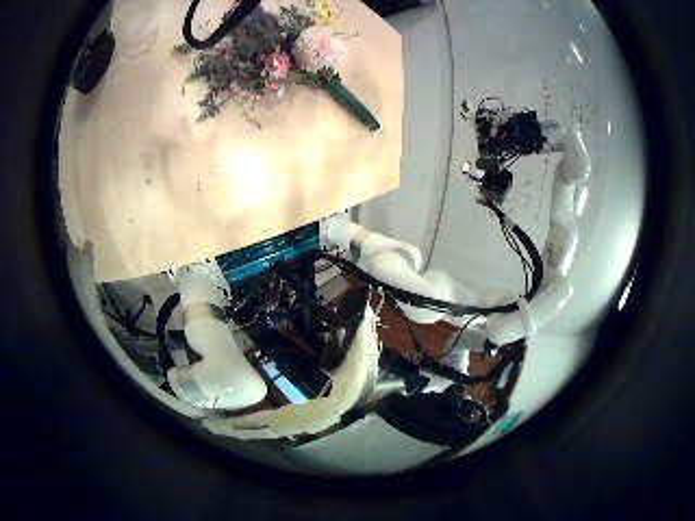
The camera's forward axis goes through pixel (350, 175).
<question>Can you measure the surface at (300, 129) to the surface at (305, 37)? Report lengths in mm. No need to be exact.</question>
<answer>Straight line: 211 millimetres.</answer>
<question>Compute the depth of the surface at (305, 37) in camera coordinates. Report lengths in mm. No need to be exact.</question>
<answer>Estimated at 196 millimetres.</answer>
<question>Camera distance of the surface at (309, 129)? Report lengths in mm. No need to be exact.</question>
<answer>It's 396 millimetres away.</answer>
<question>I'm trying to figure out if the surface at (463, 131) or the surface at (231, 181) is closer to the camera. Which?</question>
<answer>That's the surface at (231, 181).</answer>
